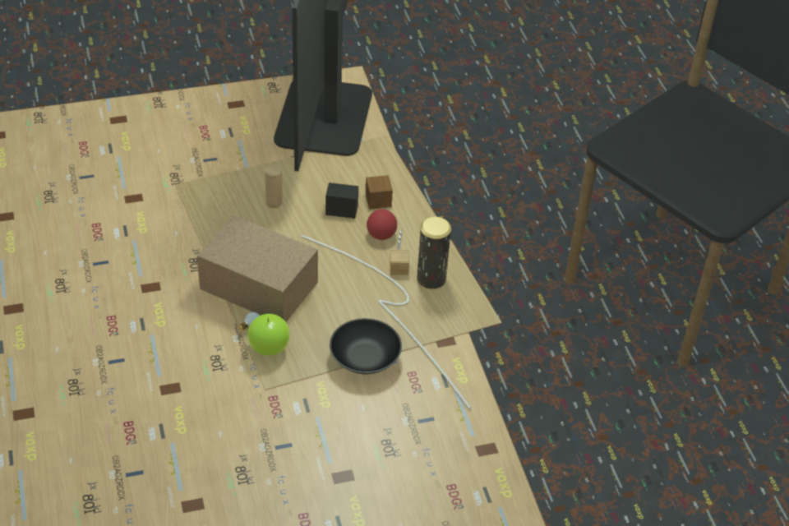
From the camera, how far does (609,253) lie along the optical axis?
3733 mm

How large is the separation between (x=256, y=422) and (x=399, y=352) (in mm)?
266

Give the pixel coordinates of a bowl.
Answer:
[365, 345]

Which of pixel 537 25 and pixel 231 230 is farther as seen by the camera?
pixel 537 25

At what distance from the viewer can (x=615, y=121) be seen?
4130 millimetres

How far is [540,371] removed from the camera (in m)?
3.430

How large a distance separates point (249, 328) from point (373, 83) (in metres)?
2.010

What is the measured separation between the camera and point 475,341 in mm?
3490

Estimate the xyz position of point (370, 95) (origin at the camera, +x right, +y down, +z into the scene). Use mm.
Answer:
(-49, -340, 2826)

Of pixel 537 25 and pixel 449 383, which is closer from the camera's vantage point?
pixel 449 383

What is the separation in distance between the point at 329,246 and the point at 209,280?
9.45 inches

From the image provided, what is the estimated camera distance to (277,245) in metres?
2.406

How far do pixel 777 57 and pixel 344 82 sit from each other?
43.26 inches

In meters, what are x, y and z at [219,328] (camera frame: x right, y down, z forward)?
(-0.299, 0.112, 2.380)

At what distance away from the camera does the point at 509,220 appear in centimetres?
380.7

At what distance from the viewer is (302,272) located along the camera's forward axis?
237.5 cm

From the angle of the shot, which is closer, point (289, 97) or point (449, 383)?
point (449, 383)

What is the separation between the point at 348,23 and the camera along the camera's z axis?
4.422 m
